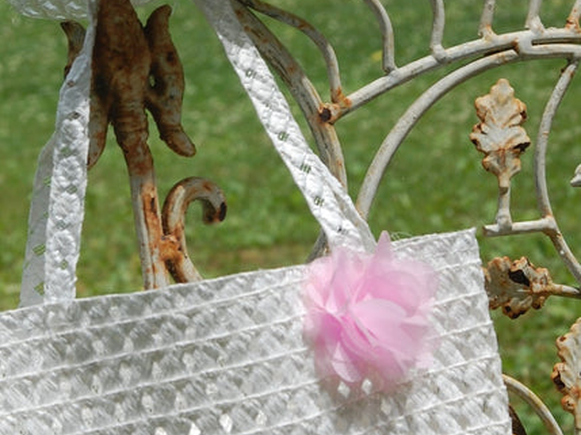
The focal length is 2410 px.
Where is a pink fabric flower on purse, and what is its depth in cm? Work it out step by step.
Pixel: (369, 316)
Opposite edges: (367, 389), (381, 235)
Apparent size = sqrt((381 - 367)^2 + (389 - 235)^2) = 155 px
Real size: about 5.5 cm
Depth = focal length * real size / apparent size = 2410 * 5.5 / 155 = 85.5 cm
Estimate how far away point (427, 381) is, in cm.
87.4
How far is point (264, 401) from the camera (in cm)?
84.4
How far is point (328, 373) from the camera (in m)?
0.852
